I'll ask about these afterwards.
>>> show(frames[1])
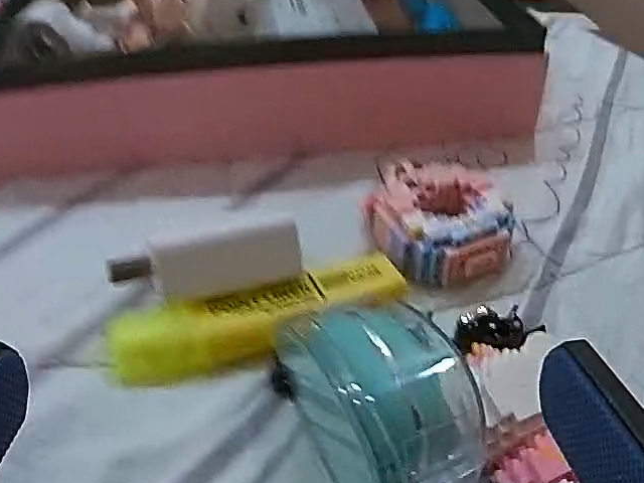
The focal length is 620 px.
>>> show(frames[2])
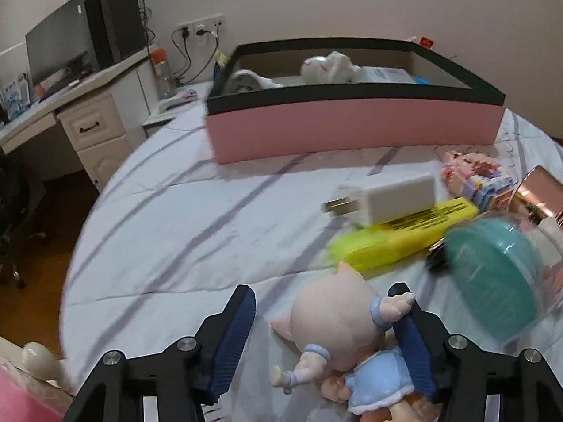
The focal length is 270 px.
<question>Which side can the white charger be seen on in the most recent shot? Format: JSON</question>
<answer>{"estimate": "right"}</answer>
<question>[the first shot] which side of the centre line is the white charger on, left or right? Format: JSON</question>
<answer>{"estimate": "left"}</answer>
